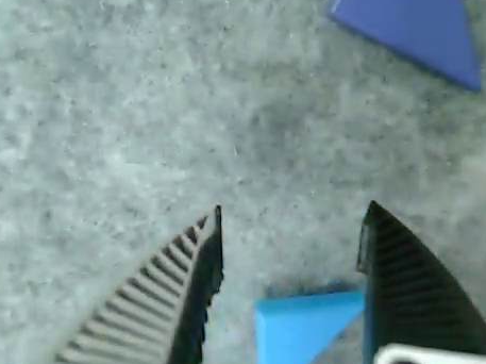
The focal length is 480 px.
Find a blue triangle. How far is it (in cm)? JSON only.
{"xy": [296, 328], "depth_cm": 14.5}
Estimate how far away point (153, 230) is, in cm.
14.6
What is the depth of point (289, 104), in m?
0.140
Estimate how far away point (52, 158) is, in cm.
14.1
